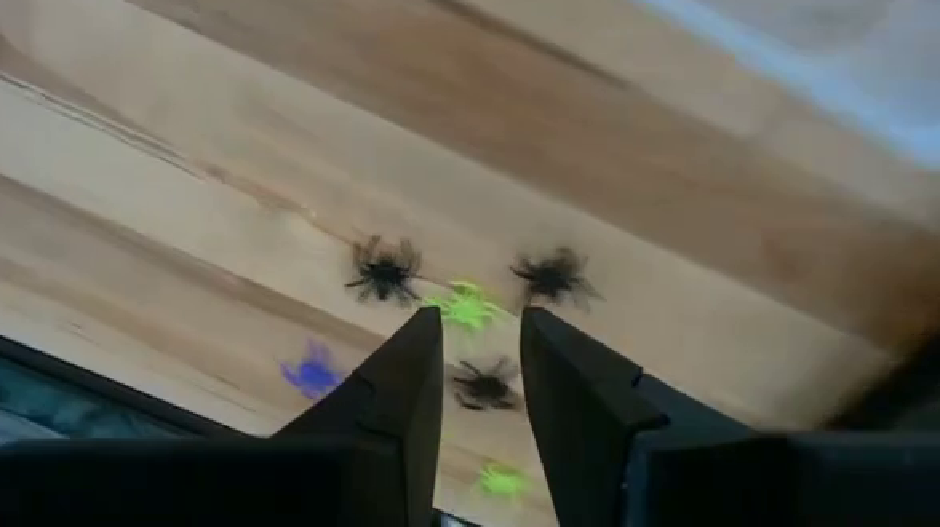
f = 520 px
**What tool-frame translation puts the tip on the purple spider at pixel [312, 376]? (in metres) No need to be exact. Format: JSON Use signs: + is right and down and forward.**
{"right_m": -0.07, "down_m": 0.09, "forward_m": 0.11}

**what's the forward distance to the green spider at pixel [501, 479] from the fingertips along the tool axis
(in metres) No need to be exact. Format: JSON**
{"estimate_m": 0.10}

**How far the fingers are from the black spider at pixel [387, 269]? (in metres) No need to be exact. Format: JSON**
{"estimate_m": 0.10}

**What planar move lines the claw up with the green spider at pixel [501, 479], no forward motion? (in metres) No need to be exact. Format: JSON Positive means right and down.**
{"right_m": 0.02, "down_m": 0.15}

